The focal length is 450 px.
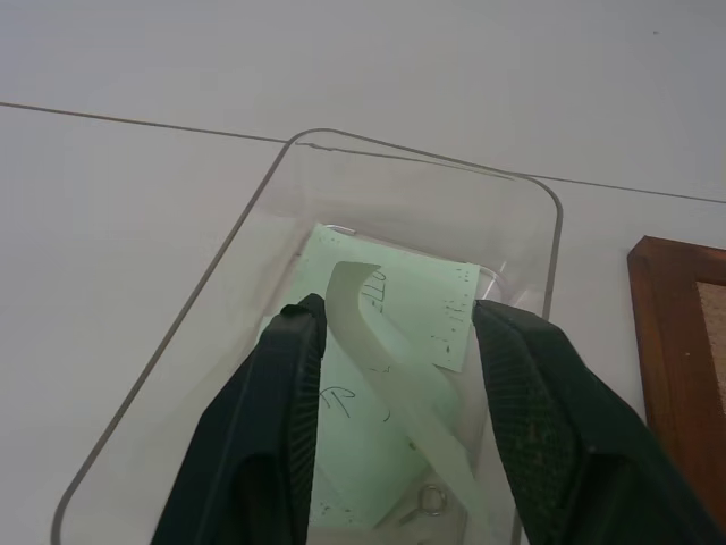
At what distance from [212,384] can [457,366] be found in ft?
0.31

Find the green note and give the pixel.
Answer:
[393, 341]

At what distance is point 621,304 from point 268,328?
17.2 centimetres

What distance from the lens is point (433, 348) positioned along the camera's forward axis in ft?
0.58

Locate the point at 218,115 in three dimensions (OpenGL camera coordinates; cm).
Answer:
(-8.5, 9.5, -26.2)

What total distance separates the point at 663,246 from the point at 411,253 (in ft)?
0.37

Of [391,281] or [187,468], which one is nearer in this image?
[187,468]

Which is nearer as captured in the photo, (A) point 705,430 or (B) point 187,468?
(B) point 187,468

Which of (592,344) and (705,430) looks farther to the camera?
(592,344)

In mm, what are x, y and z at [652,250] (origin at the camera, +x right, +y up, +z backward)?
(128, 11, -194)

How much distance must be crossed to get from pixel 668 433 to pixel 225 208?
8.12 inches

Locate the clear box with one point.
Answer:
(533,215)

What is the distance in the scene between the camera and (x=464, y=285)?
195 millimetres

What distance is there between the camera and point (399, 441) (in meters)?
0.15

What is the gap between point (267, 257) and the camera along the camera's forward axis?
0.671 ft

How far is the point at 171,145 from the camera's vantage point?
0.808ft

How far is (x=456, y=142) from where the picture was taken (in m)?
0.25

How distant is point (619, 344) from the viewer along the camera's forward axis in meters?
0.18

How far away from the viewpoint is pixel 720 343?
174mm
